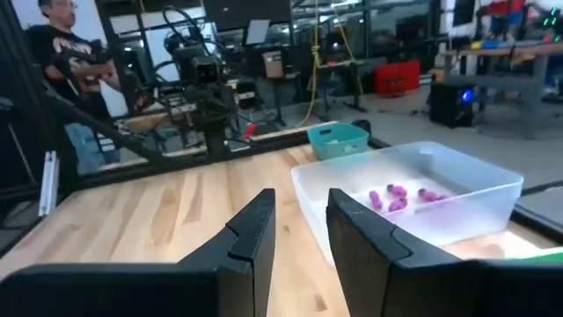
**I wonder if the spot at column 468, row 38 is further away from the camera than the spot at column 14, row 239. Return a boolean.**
True

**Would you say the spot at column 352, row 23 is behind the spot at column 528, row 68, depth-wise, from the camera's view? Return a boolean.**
True

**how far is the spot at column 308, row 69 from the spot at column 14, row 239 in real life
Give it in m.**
About 4.1 metres.

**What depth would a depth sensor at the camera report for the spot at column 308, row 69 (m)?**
About 4.2 metres.

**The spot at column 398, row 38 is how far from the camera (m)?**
About 4.5 metres.

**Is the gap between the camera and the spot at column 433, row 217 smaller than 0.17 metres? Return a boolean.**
False

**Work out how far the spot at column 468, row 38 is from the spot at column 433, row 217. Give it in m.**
About 4.4 metres.

